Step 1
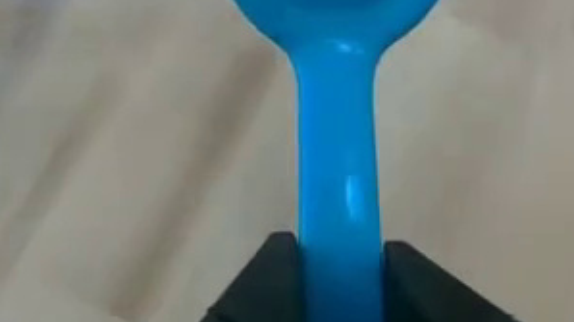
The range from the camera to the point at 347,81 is 107 mm.
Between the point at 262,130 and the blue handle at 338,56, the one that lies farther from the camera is the point at 262,130.
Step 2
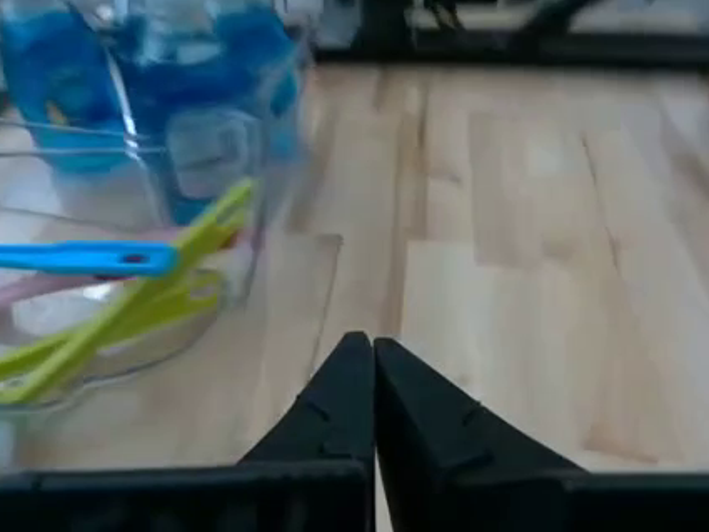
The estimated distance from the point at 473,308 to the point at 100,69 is 326 mm.
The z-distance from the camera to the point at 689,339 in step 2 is 308 mm.
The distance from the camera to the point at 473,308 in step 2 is 327 mm.
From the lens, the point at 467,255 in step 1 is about 186 mm away.
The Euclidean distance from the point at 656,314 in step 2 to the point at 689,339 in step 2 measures 22 mm.
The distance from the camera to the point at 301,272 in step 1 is 93 mm.
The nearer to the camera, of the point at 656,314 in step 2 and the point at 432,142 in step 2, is the point at 656,314 in step 2.
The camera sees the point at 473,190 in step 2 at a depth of 415 mm.
